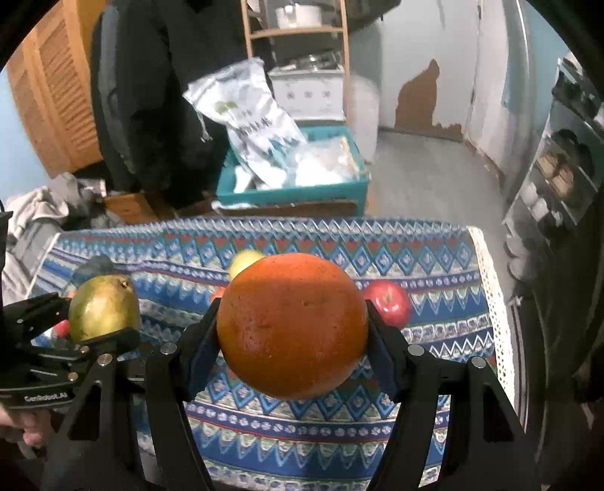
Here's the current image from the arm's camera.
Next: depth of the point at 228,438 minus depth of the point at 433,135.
-1110 mm
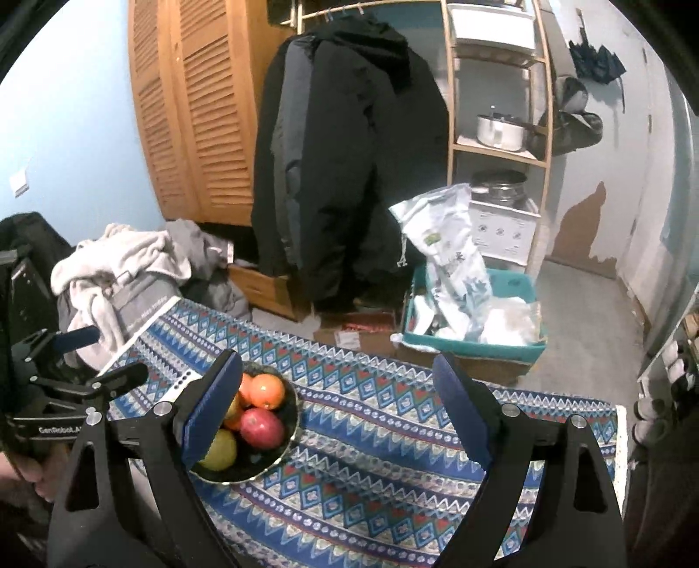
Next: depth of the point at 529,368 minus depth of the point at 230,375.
405 mm
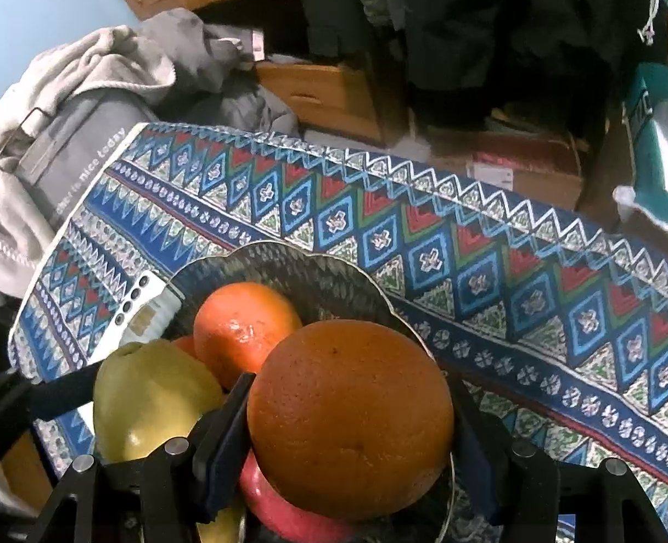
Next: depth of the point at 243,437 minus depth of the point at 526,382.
-58 mm
